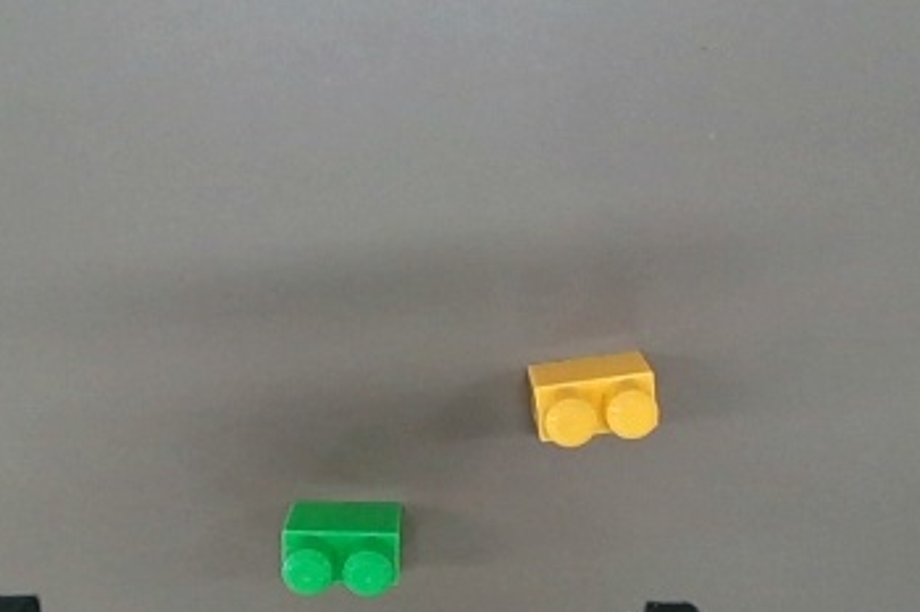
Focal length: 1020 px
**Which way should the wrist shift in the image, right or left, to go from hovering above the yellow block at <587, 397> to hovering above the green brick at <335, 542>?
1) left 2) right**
1

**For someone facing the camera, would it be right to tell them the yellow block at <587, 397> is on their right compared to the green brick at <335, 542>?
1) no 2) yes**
1

